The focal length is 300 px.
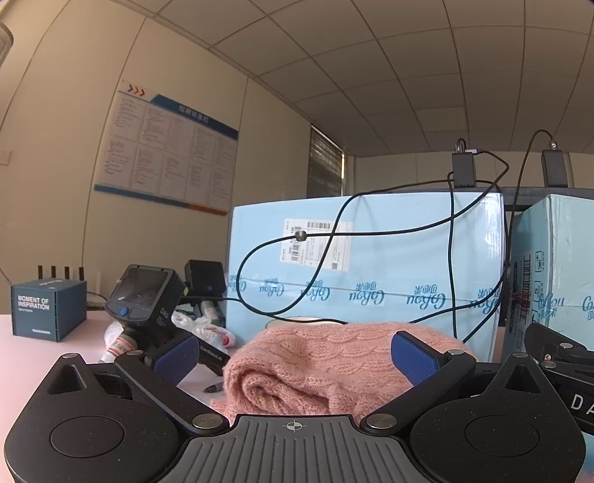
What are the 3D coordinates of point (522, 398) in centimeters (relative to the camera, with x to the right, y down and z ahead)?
(6.2, 4.1, 5.4)

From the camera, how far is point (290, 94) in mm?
2983

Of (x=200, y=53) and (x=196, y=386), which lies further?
(x=200, y=53)

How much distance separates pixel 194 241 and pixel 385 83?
7.518 ft

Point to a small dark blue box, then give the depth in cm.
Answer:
[48, 306], 40.0 cm

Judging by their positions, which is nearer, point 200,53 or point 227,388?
point 227,388

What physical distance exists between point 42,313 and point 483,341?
724 mm

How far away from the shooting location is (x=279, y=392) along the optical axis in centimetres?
19.4

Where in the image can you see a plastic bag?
(203, 330)

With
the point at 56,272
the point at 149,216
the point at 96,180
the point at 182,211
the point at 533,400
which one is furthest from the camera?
the point at 182,211

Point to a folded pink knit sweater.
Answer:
(314, 366)

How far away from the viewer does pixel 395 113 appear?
3.042 meters

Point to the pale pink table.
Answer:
[12, 366]

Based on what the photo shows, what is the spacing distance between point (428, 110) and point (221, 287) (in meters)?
3.138

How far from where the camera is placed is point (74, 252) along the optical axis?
1.538 meters

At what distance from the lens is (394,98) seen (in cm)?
275.9

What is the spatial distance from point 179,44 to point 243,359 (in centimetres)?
270.6

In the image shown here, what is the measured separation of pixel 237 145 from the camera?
262.1cm

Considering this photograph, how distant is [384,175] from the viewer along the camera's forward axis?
4.211 metres

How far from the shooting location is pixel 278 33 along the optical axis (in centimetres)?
197.5

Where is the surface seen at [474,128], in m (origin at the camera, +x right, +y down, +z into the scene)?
(2.119, -1.394, 2.923)
